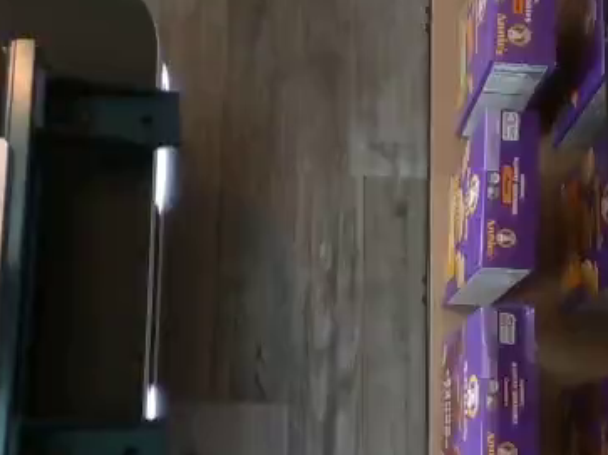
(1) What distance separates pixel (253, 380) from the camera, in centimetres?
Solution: 103.9cm
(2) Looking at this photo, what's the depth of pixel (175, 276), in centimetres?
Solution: 105.7cm
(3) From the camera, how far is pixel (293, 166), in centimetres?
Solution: 107.9cm
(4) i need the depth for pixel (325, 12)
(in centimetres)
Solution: 111.9cm
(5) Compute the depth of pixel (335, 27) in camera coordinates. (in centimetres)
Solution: 111.5cm
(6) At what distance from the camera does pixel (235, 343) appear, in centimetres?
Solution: 104.6cm
